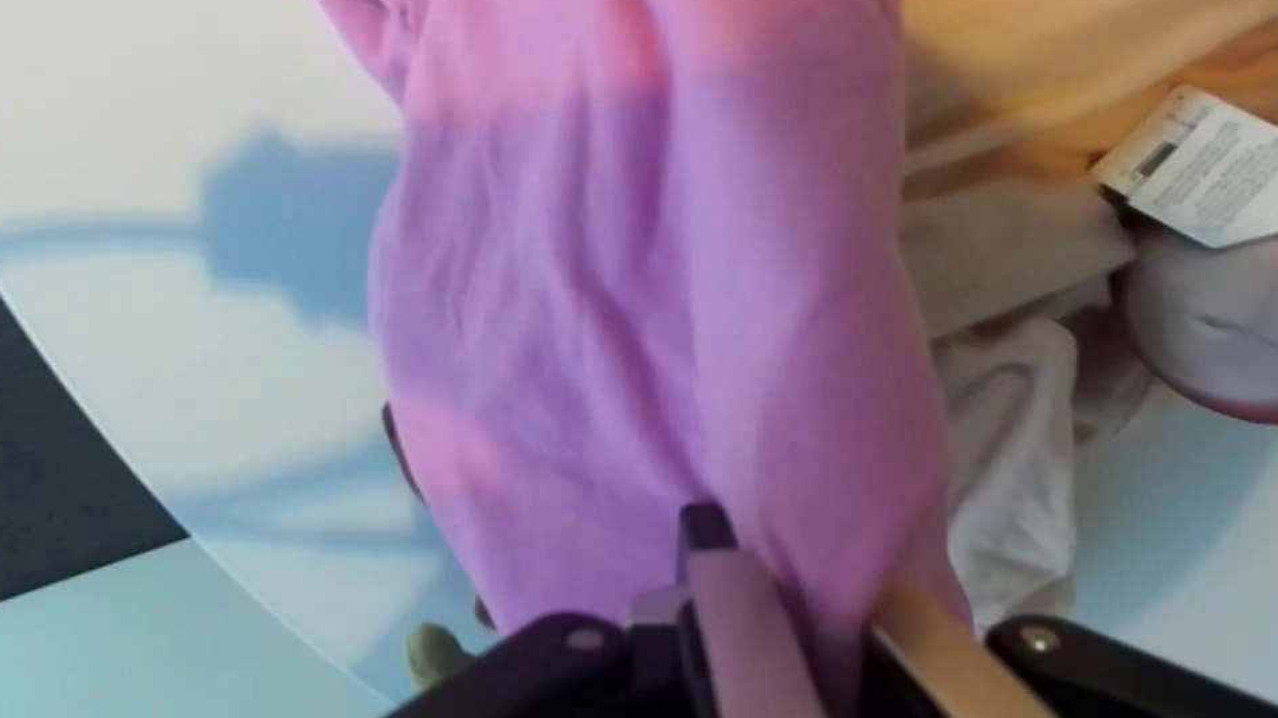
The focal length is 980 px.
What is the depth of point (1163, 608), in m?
0.381
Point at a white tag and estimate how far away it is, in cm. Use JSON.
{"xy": [1208, 167], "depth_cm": 25.1}
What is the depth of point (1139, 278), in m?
0.265
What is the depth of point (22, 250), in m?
0.263
